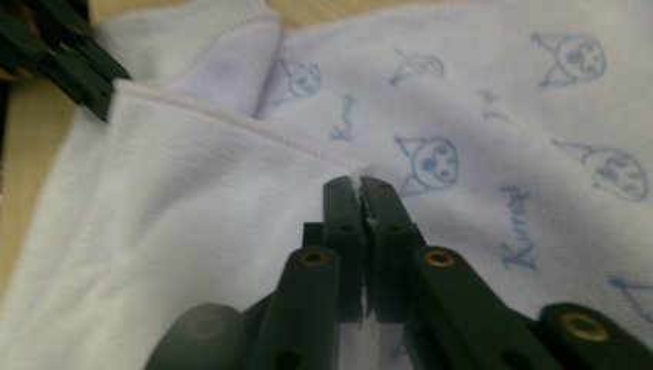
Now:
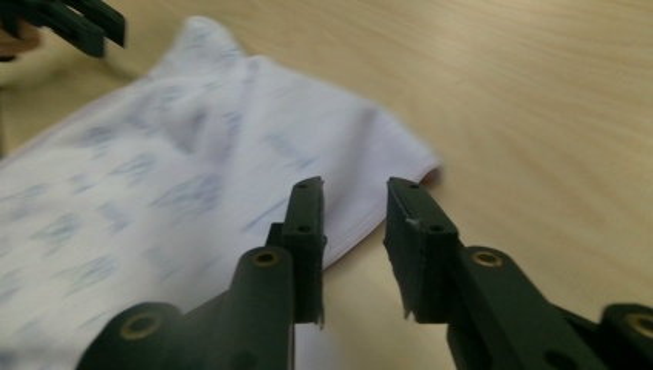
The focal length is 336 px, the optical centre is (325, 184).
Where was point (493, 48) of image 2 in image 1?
out of view
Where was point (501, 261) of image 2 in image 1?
on the gripper
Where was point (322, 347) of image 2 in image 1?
out of view
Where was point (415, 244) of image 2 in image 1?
on the gripper
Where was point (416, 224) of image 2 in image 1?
on the gripper
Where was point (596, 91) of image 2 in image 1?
out of view
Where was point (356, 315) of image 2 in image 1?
out of view
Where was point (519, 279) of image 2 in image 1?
on the gripper
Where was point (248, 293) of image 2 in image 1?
on the gripper
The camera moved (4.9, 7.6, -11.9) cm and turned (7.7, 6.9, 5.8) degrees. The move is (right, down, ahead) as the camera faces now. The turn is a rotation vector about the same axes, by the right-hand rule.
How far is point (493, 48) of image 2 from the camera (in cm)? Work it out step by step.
In image 1: out of view, so can't triangulate
Depth ≈ 23.5 cm
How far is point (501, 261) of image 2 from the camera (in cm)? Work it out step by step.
In image 1: it moves with the camera, so can't triangulate
Depth ≈ 6.8 cm
